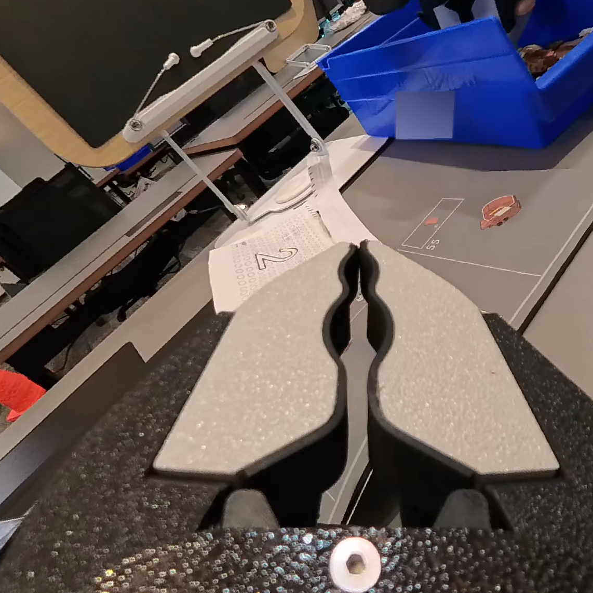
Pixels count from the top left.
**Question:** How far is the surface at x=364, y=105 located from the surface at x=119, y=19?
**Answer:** About 0.266 metres

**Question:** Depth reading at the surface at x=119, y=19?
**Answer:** About 0.455 metres

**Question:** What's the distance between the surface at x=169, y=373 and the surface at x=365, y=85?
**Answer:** About 0.411 metres

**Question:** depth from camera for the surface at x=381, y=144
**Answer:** About 0.467 metres

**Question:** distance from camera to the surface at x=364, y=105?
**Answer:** About 0.447 metres

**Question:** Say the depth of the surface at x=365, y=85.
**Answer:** About 0.410 metres

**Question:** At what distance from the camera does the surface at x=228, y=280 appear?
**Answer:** About 0.375 metres

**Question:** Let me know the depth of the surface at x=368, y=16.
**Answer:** About 2.036 metres

